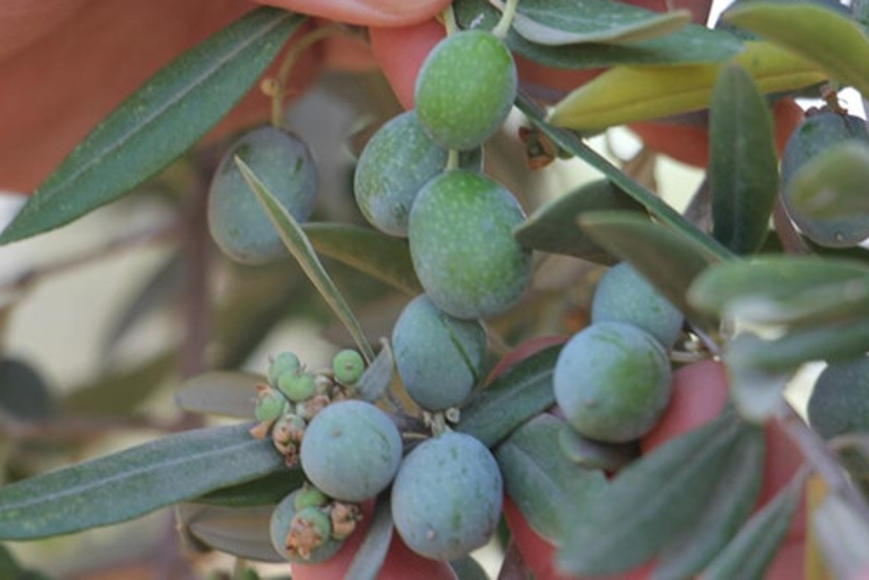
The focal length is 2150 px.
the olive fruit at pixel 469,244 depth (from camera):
24 cm
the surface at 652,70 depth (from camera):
24 cm
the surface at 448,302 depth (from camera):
24 cm
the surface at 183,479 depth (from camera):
24 cm
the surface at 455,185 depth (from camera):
25 cm
